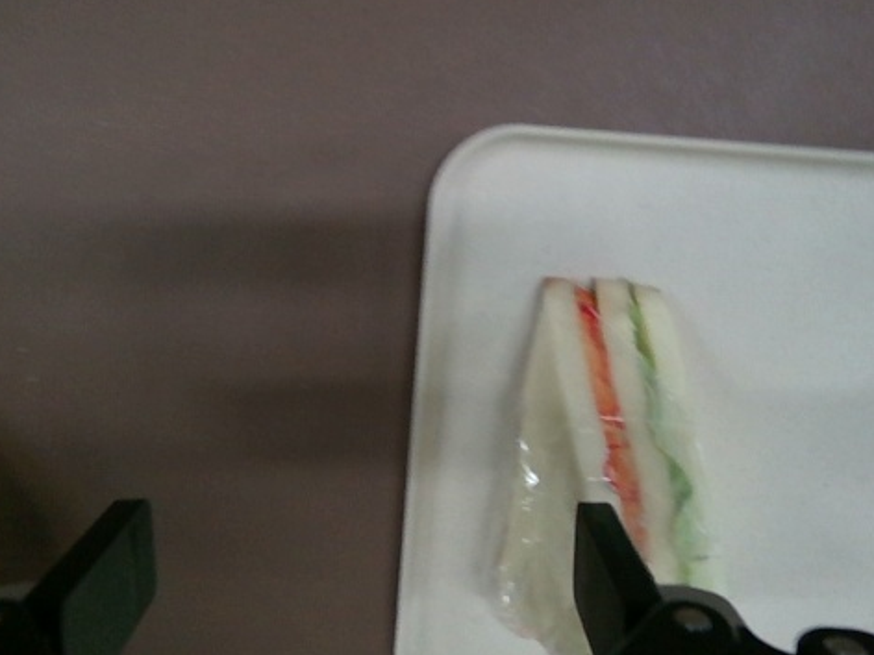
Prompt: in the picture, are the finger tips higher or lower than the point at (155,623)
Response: In the picture, the finger tips appear higher than the point at (155,623).

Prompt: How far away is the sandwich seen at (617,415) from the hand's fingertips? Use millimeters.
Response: 132mm away.

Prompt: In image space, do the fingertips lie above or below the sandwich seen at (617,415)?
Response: In the frame, the fingertips are below the sandwich seen at (617,415).

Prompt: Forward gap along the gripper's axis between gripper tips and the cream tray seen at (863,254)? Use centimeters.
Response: Close to 12.4cm.

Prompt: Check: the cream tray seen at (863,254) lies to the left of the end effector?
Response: no

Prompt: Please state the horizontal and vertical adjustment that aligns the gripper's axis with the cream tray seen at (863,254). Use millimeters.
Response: The gripper should go 186mm right and 42mm up.

